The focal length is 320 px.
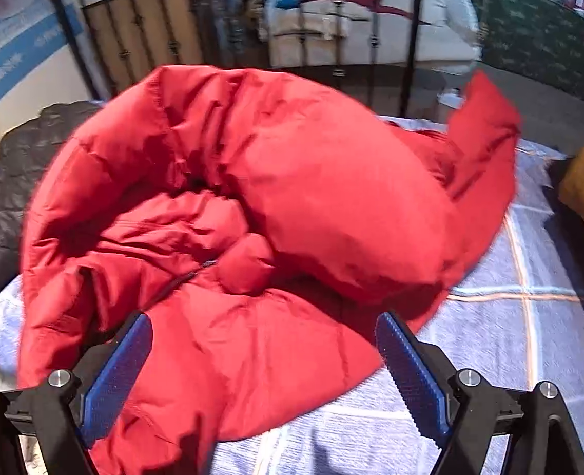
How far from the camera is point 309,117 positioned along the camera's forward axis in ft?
1.050

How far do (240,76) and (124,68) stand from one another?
0.985m

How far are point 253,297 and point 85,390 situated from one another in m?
0.290

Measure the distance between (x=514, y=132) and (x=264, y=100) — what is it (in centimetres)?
45.4

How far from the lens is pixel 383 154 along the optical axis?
0.871ft

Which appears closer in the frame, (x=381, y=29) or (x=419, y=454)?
(x=419, y=454)

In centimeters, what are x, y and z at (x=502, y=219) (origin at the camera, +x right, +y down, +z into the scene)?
(30.8, -2.4, 38.6)

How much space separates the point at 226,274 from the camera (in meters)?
0.345

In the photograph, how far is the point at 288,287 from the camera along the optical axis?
0.344m

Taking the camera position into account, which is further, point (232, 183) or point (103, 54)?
point (103, 54)

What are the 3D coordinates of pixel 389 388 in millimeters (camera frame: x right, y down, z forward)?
(107, 161, 301)

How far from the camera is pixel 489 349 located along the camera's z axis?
1.037 feet

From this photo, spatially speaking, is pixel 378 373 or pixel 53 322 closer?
pixel 53 322

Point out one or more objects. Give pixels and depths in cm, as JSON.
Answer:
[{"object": "blue checked bedsheet", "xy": [495, 320], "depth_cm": 33.8}, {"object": "crumpled red puffer jacket", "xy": [265, 210], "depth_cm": 30.6}]

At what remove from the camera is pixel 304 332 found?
0.312 meters

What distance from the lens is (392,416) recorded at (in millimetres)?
280

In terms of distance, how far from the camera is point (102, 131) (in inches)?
9.25

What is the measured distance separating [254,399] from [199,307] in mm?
110
